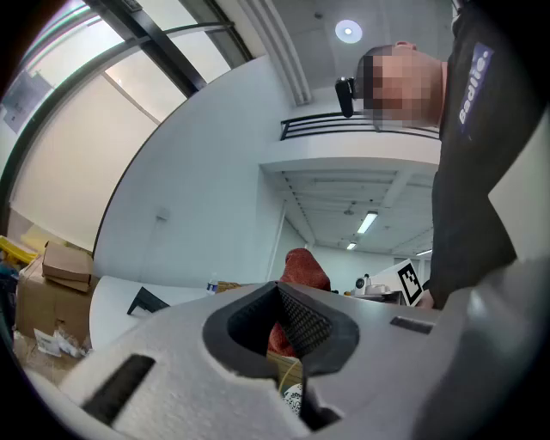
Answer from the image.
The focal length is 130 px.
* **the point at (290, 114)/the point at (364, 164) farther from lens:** The point at (290, 114).
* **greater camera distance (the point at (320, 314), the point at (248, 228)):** The point at (248, 228).
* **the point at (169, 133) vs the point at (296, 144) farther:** The point at (296, 144).
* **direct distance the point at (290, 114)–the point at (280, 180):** 1.7 metres.
